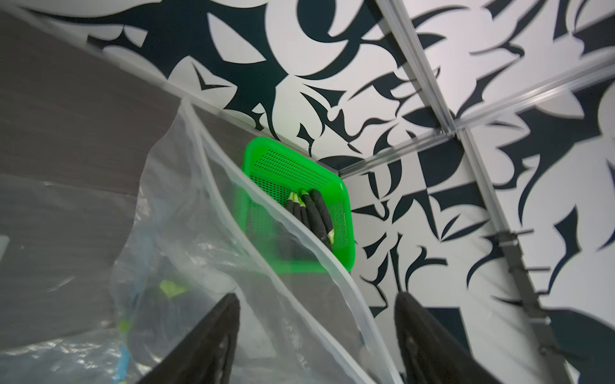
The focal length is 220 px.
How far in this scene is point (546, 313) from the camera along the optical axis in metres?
0.486

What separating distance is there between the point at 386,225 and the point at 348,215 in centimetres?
19.8

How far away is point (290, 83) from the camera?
49.9cm

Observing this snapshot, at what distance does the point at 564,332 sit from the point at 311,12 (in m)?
0.804

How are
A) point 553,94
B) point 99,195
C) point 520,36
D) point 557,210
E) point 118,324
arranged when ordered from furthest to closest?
1. point 553,94
2. point 557,210
3. point 520,36
4. point 99,195
5. point 118,324

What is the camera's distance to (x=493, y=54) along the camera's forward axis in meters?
0.476

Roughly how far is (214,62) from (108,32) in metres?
0.164

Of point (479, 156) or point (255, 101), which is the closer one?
point (255, 101)

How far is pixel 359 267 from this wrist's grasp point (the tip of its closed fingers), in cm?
74.8

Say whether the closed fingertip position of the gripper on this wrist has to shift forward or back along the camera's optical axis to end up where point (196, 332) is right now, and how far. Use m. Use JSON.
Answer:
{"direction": "back", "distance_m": 0.025}

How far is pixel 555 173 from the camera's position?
0.535 m

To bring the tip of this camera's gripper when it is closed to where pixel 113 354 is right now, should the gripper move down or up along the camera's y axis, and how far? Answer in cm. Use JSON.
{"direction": "down", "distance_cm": 15.6}

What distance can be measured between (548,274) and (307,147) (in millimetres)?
689

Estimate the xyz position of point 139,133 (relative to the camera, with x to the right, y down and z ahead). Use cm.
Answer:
(-30.4, -8.4, 37.5)

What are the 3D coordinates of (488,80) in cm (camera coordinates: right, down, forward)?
(43.9, -24.5, 53.8)

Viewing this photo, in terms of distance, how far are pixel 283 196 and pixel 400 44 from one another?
0.421 metres

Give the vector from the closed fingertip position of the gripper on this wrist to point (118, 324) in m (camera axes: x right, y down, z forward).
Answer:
(-0.262, 0.125, 0.193)

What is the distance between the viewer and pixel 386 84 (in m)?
0.525

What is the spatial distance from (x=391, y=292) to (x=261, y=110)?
65.8cm

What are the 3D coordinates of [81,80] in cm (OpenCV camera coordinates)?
(-36.2, -15.3, 33.5)

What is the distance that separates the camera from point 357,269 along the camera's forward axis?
0.790m

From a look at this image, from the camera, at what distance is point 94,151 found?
321 millimetres

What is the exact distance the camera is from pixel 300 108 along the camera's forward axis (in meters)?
0.570

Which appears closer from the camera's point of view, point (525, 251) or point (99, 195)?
point (99, 195)

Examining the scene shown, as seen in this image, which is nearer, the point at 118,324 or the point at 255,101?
the point at 118,324

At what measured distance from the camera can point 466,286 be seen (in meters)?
0.590

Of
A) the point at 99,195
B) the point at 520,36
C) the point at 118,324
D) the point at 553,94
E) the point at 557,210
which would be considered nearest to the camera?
the point at 118,324
